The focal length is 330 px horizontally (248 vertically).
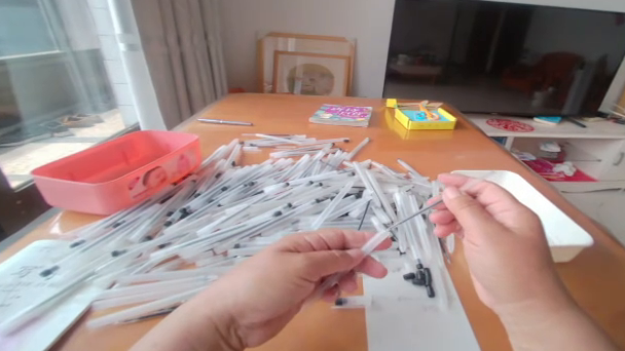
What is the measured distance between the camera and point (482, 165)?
2.200 ft

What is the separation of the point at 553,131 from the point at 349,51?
4.154 feet

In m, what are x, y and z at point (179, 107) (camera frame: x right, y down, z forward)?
(-0.476, -0.336, 1.260)

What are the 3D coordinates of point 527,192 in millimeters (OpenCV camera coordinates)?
(331, 39, 474)

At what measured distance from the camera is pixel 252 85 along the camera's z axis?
1.815 meters

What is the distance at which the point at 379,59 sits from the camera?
1.519 m

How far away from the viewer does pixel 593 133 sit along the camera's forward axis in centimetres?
161.6

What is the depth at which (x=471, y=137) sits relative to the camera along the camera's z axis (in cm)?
82.4

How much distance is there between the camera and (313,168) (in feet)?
2.075

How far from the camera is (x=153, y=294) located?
1.367 ft

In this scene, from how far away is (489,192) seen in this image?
0.279m

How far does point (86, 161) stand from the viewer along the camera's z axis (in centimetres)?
62.3

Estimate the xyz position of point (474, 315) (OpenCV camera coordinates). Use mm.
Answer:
(167, 187, 352)

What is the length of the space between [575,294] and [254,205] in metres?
0.418
